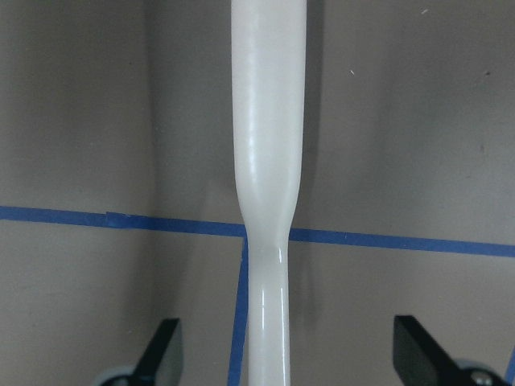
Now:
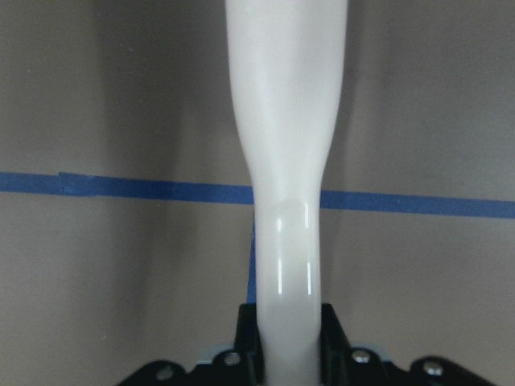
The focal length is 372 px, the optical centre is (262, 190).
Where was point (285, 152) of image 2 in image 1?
[265, 212]
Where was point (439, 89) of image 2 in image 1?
[374, 161]
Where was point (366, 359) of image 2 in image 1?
on the gripper
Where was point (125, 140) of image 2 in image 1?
[155, 190]
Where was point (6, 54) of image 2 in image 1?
[76, 131]
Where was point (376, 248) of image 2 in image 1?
[331, 270]
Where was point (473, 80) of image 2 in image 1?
[397, 155]
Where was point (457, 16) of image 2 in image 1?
[385, 114]
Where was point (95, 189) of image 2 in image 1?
[131, 224]
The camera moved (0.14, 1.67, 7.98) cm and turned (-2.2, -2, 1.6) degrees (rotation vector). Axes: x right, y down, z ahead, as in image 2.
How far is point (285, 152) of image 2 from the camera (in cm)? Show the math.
Same point in image 1: (265, 212)
Lens distortion: small
Corrected for the turn = (265, 212) rotated by (2.2, 2, -1.6) degrees = (278, 197)
Shift in y = 197 - 152 = 45 px
Pixels from centre = 197 - 190 = 7 px
Depth = (focal length · move down - pixels from centre · move ahead) / shift = (372 · 1.67 - 7 · 7.98) / 45 = (621.24 - 55.86) / 45 = 565.38 / 45 = 12.6 cm
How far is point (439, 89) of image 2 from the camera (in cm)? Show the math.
Same point in image 1: (374, 161)
Lens distortion: small
Corrected for the turn = (374, 161) rotated by (2.2, 2, -1.6) degrees = (388, 143)
Shift in y = 143 - 89 = 54 px
Pixels from centre = 143 - 190 = -47 px
Depth = (focal length · move down - pixels from centre · move ahead) / shift = (372 · 1.67 - (-47) · 7.98) / 54 = (621.24 - (-375.06)) / 54 = 996.3 / 54 = 18.4 cm
